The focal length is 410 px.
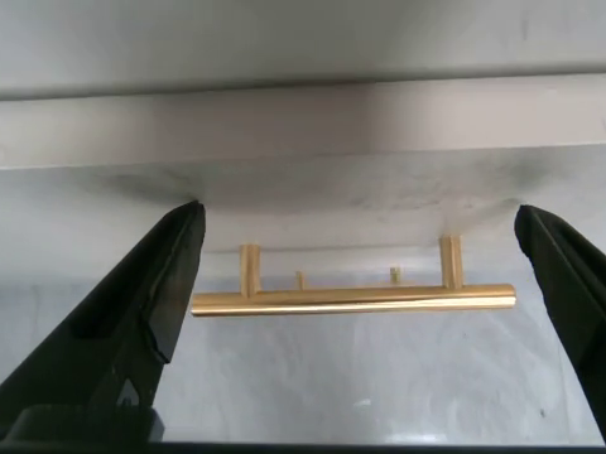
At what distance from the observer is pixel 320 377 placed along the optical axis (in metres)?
0.641

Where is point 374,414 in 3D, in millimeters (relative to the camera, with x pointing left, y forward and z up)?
(-110, 628, -289)

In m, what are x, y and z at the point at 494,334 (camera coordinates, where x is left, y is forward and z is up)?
(-0.293, 0.613, -0.166)

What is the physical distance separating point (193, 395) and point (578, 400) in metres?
0.595

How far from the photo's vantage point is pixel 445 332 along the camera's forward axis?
2.043 ft

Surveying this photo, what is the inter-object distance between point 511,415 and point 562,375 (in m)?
0.098

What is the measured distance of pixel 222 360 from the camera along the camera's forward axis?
66.9 centimetres

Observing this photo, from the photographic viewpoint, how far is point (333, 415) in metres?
0.635

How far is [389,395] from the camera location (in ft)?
2.055

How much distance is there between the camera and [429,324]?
62.7 cm

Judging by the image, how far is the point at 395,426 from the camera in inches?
24.52

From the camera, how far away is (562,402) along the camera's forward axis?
59.5cm

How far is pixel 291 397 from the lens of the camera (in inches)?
25.39

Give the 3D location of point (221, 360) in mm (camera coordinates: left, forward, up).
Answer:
(130, 669, -213)

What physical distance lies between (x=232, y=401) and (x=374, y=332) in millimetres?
249

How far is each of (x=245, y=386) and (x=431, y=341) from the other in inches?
11.82
